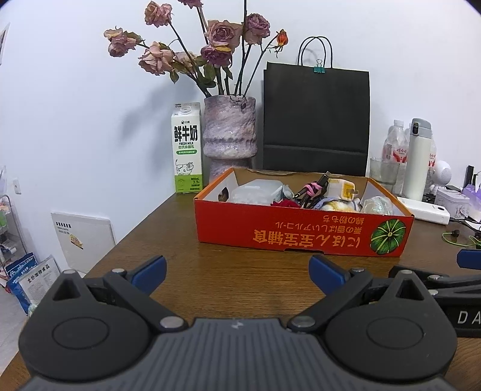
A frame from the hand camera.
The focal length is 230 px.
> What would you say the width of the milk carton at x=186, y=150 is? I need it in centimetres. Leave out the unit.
7.3
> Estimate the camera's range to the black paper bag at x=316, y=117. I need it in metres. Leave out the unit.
0.472
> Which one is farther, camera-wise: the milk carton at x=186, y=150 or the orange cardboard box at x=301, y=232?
milk carton
